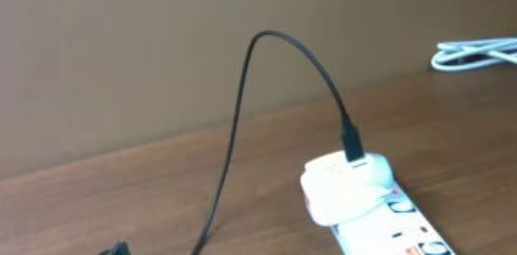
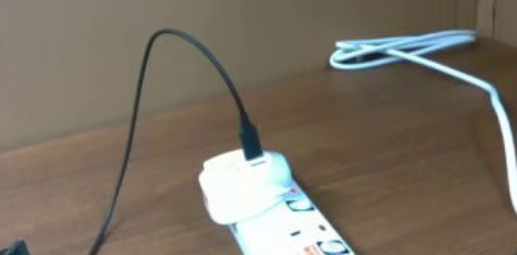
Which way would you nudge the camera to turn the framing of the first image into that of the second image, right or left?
Right
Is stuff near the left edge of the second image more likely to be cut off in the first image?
No
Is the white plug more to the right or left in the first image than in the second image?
Right
